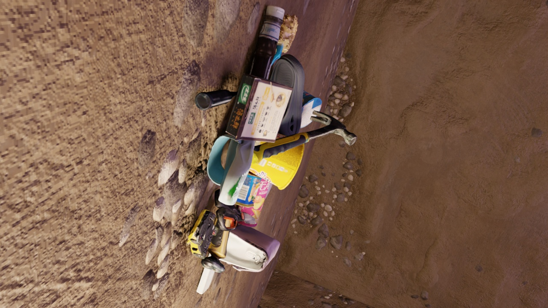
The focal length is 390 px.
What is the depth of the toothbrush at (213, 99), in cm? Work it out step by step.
Opposite edges: (194, 100), (236, 94)
True span across the line of sight ≈ 7.2 cm
Apparent span = √((236 - 194)² + (100 - 94)²) = 42 px
Distance from the camera = focal length · true span / apparent span = 390 · 7.2 / 42 = 66.9 cm
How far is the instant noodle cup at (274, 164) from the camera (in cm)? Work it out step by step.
Opposite edges: (303, 132), (272, 184)
True span across the line of sight ≈ 14.9 cm
Apparent span = √((303 - 272)² + (184 - 132)²) = 61 px
Distance from the camera = focal length · true span / apparent span = 390 · 14.9 / 61 = 95.3 cm
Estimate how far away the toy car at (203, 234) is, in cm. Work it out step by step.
Opposite edges: (209, 210), (195, 255)
True span across the line of sight ≈ 9.5 cm
Apparent span = √((209 - 195)² + (255 - 210)²) = 47 px
Distance from the camera = focal length · true span / apparent span = 390 · 9.5 / 47 = 78.8 cm
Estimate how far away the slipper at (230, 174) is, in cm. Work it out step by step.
Opposite edges: (235, 140), (219, 202)
True span across the line of sight ≈ 11.9 cm
Apparent span = √((235 - 219)² + (202 - 140)²) = 64 px
Distance from the camera = focal length · true span / apparent span = 390 · 11.9 / 64 = 72.5 cm
